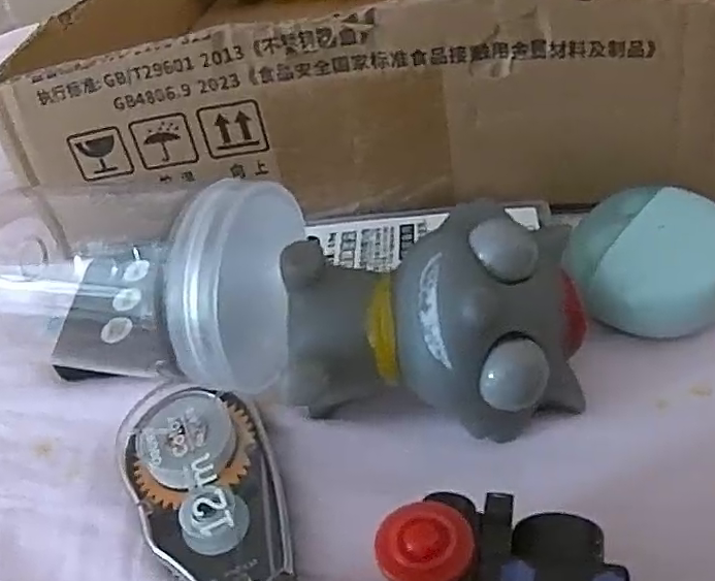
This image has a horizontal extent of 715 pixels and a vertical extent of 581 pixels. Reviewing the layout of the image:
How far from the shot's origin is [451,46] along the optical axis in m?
0.211

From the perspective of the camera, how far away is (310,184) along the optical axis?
0.249m

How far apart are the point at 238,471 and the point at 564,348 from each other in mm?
84

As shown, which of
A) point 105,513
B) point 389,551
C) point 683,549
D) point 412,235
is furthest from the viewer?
point 412,235

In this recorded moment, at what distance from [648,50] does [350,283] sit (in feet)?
0.359

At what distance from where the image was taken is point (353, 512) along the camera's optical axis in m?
0.180

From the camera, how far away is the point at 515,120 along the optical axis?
0.225m

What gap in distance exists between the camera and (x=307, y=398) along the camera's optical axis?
0.169m

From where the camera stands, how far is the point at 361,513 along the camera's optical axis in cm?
17.9

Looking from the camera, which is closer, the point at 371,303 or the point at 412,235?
the point at 371,303

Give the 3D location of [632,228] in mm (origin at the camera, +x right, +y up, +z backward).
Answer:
(77, 19, -210)

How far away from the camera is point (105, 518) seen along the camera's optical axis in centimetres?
19.1

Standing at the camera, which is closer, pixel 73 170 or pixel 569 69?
pixel 569 69

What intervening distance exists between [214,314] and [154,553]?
60 mm

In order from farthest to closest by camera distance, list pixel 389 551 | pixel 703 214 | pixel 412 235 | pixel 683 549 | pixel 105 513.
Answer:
pixel 412 235 → pixel 703 214 → pixel 105 513 → pixel 683 549 → pixel 389 551

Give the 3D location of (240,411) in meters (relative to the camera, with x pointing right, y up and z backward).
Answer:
(-0.031, -0.030, -0.197)

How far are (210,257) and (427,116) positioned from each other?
0.089 m

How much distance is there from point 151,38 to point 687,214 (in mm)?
266

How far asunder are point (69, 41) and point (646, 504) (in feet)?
0.879

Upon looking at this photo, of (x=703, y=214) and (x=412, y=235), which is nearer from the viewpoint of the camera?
(x=703, y=214)

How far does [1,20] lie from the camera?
0.572 m

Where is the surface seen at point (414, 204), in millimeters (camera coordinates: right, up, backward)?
(18, 28, -250)

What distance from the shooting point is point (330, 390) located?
0.173 meters
